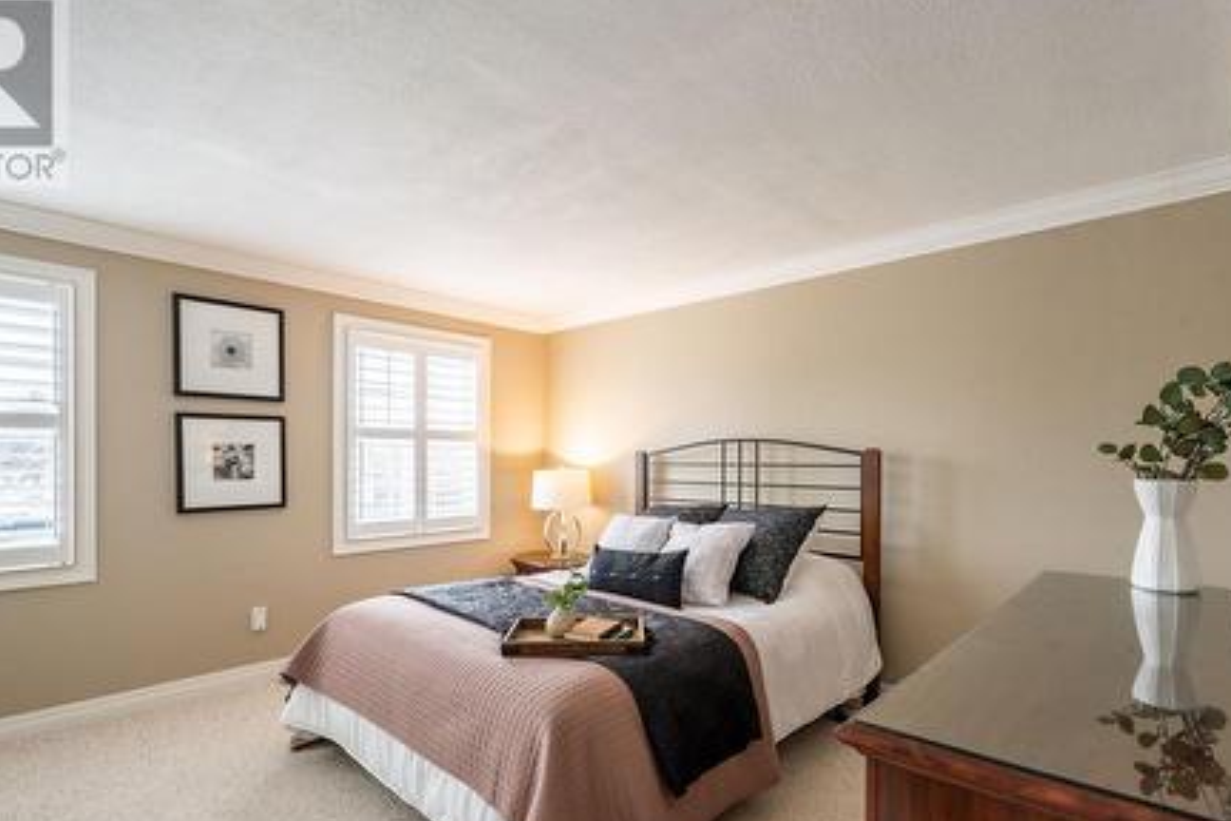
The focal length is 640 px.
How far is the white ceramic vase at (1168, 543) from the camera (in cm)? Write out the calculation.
Edge pixels: (1168, 478), (1165, 594)
Actual size ≈ 31.6 cm
Apparent size = √((1168 - 1165)² + (594 - 478)²) = 116 px
Distance from the camera = focal length × actual size / apparent size = 640 × 31.6 / 116 = 174.3 cm
